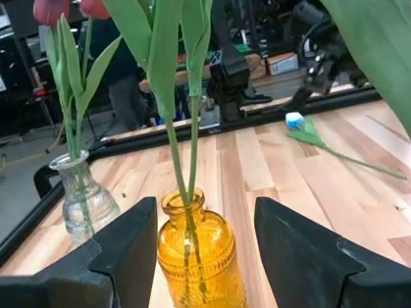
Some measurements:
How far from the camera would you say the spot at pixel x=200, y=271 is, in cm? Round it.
~23 cm.
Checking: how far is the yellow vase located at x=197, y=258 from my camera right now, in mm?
~230 mm.
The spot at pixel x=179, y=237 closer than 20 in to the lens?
Yep.
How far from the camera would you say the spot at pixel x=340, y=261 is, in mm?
~65 mm.
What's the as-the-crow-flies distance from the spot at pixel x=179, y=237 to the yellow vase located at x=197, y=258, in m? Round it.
~0.02 m.
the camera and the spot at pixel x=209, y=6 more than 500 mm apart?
Nope.
